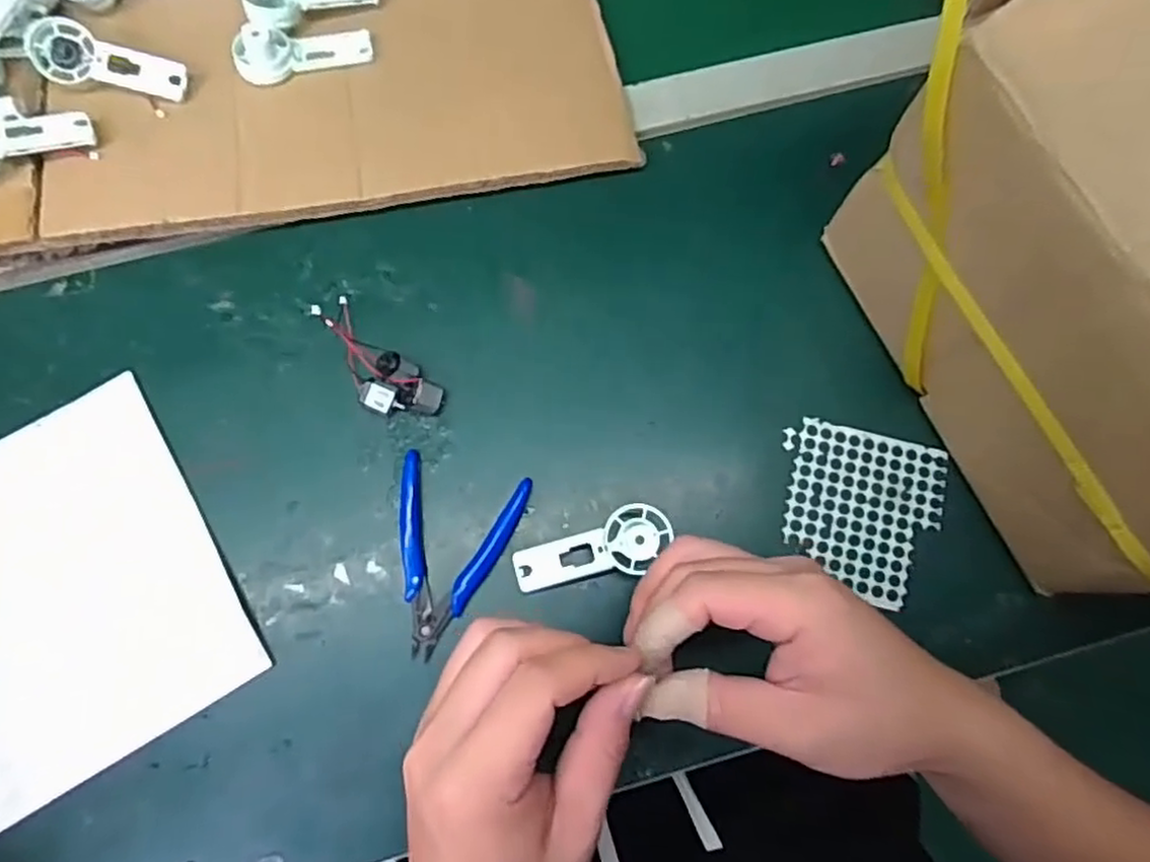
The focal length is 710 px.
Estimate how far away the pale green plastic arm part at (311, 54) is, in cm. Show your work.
Edge pixels: (230, 50), (373, 58)
Physical size ≈ 10.0 cm
Size in pixels = sqrt((373 - 230)^2 + (58 - 50)^2) = 143 px
Depth = focal length * physical size / size in pixels = 710 * 10.0 / 143 = 49.7 cm
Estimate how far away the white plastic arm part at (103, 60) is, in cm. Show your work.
Edge pixels: (22, 35), (186, 100)
Physical size ≈ 11.7 cm
Size in pixels = sqrt((186 - 22)^2 + (100 - 35)^2) = 176 px
Depth = focal length * physical size / size in pixels = 710 * 11.7 / 176 = 47.2 cm
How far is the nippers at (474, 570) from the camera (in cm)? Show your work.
Edge pixels: (528, 478), (411, 654)
Physical size ≈ 12.9 cm
Size in pixels = sqrt((528 - 411)^2 + (654 - 478)^2) = 211 px
Depth = focal length * physical size / size in pixels = 710 * 12.9 / 211 = 43.4 cm
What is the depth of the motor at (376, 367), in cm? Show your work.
Edge pixels: (312, 305), (430, 416)
Physical size ≈ 10.3 cm
Size in pixels = sqrt((430 - 312)^2 + (416 - 305)^2) = 162 px
Depth = focal length * physical size / size in pixels = 710 * 10.3 / 162 = 45.1 cm
